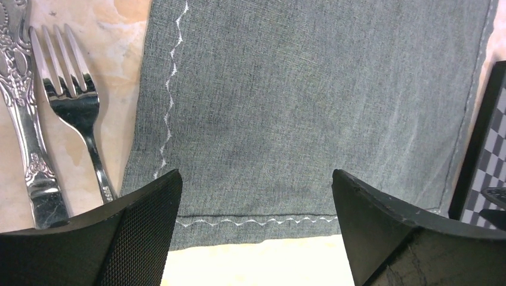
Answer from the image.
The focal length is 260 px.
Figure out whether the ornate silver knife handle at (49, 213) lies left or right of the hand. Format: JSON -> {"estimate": "left"}
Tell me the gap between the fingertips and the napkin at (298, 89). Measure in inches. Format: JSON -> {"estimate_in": 4.5}
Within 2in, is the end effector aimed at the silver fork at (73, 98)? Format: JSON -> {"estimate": false}
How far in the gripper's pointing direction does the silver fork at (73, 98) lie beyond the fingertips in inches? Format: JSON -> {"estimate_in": 1.4}
